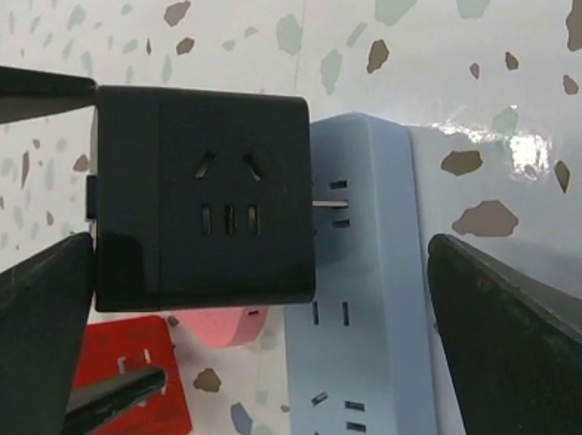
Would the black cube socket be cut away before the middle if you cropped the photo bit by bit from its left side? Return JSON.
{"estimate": "yes"}

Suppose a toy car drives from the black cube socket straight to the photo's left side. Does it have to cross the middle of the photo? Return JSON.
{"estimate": "no"}

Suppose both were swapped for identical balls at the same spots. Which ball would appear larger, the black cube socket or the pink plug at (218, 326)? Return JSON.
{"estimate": "the black cube socket"}

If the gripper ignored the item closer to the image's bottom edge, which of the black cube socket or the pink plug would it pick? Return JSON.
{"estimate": "the black cube socket"}

